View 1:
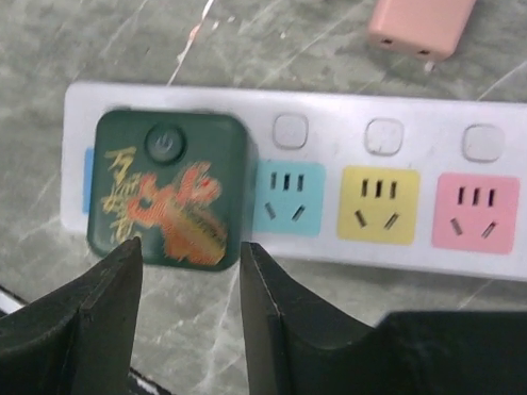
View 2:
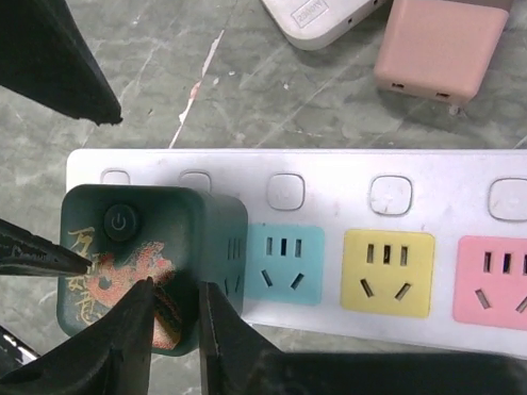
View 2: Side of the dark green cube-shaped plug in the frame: left.
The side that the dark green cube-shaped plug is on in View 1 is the left.
